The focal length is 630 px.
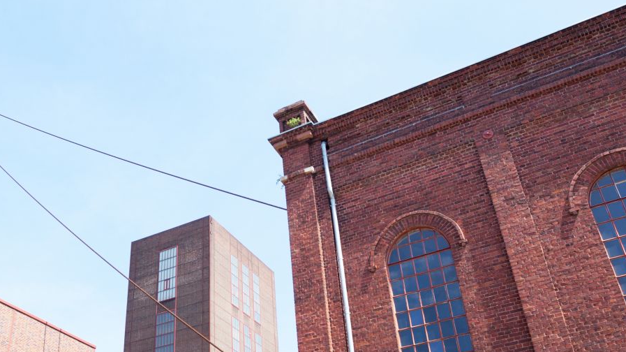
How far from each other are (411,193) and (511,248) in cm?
233

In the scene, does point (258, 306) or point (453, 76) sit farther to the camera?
point (258, 306)

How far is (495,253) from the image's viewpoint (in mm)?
11974

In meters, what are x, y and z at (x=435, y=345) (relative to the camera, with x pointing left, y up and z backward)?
(-2.16, -3.08, -11.64)

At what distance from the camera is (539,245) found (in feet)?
38.3

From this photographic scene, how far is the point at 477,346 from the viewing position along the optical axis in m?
11.2

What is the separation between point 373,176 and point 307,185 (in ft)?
4.83

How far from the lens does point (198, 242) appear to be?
2125 inches

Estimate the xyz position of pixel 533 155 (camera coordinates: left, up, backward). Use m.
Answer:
(-3.99, 0.32, -12.68)

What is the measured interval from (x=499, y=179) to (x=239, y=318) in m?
44.9

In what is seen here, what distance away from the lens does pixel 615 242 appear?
11.4m

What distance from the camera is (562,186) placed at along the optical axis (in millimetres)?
12122

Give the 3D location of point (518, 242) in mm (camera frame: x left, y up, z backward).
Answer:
(-3541, -1226, -11816)

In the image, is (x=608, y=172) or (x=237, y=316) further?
(x=237, y=316)

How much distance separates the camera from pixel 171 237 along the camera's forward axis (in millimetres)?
55677

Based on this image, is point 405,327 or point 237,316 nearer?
point 405,327

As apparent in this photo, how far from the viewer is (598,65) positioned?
12.9 meters

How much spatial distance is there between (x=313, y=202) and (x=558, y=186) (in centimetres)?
474

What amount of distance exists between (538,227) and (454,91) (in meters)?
3.52

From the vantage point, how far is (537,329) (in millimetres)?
10899

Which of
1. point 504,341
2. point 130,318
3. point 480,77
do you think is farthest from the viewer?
point 130,318

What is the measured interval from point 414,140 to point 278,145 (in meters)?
3.17

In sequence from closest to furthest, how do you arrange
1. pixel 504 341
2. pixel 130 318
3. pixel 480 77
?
pixel 504 341 → pixel 480 77 → pixel 130 318
